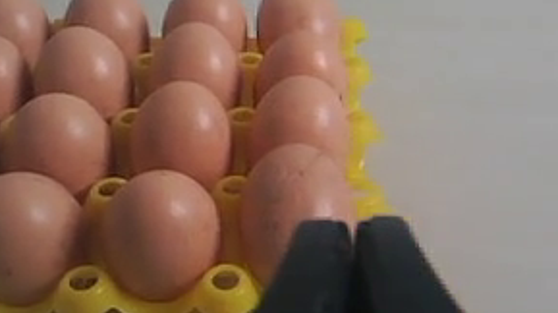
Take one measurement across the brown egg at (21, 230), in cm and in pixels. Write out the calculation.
Physical span: about 4.5 cm
Edge pixels: (21, 172), (21, 304)
Span in pixels = 304 - 172 = 132 px
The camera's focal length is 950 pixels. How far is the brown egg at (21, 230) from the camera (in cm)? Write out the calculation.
Depth = focal length * physical span / span in pixels = 950 * 4.5 / 132 = 32.4 cm
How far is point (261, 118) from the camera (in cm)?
38.1
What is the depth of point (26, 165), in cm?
36.3
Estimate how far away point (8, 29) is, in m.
0.451
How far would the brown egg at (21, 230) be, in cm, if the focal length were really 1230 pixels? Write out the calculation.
Depth = focal length * physical span / span in pixels = 1230 * 4.5 / 132 = 41.9 cm
